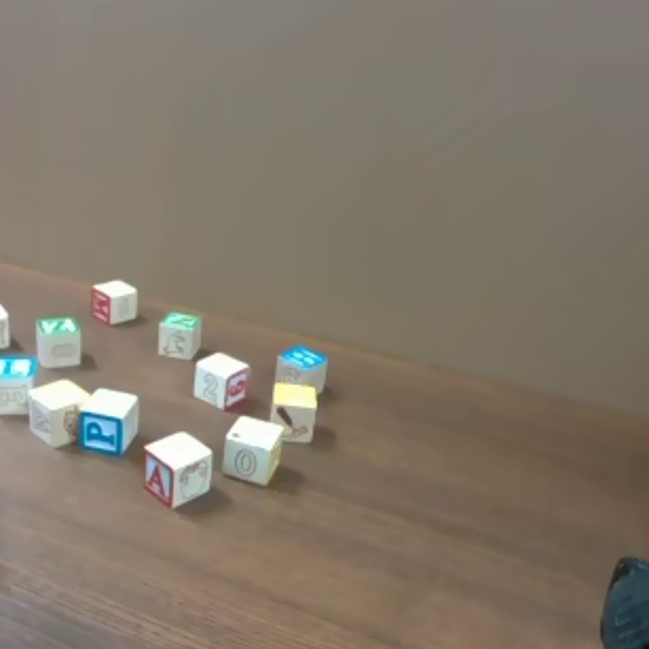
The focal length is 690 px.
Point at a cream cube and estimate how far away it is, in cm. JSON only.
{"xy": [250, 464], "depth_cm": 42.8}
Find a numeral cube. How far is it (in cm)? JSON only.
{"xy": [176, 455], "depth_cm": 40.1}
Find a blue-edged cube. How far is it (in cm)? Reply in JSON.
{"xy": [11, 373], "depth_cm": 46.7}
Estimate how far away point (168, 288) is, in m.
0.697
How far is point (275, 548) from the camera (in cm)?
38.1
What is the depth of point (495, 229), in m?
0.570
